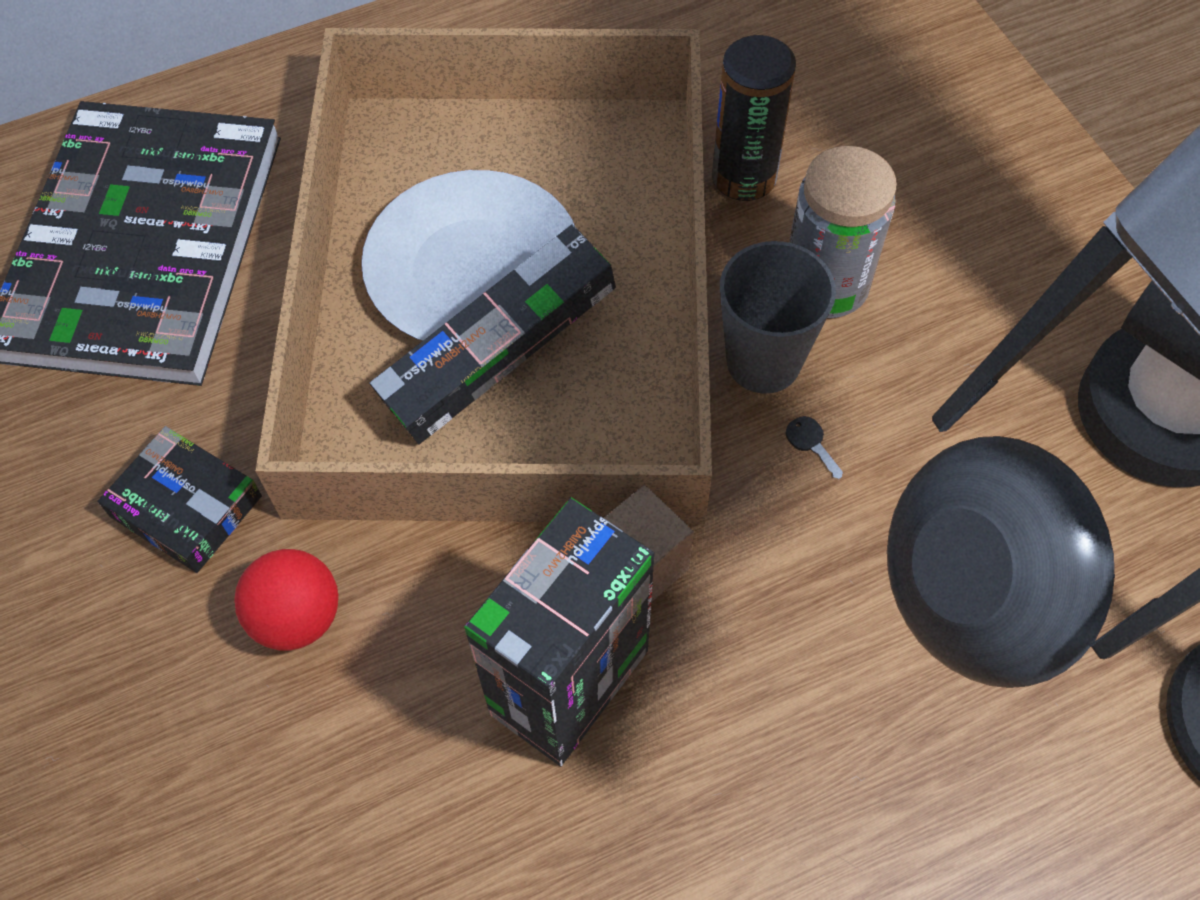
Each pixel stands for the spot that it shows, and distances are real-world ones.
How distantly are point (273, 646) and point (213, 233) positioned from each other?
13.93 inches

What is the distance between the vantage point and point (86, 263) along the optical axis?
1.00 m

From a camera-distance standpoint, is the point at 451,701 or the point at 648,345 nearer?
the point at 451,701

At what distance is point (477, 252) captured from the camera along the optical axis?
1021mm

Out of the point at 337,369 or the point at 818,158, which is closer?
the point at 818,158

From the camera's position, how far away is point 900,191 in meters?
1.05

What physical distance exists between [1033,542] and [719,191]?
62.2 cm

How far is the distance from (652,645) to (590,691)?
0.10 metres

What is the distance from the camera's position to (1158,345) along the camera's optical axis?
2.769 ft

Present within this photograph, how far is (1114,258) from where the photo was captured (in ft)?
1.53

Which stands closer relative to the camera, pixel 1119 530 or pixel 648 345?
pixel 1119 530

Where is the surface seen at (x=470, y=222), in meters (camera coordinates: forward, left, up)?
(1.035, 0.103, 0.181)

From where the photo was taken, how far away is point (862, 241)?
0.91 m

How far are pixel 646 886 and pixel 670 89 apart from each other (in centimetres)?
64.0

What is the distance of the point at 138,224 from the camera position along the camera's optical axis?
1.02 meters

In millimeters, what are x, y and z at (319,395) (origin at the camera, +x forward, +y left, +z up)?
(966, 208, 41)

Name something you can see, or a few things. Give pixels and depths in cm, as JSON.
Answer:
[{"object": "jar", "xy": [846, 218], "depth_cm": 88.9}]

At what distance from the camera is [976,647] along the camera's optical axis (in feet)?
1.67
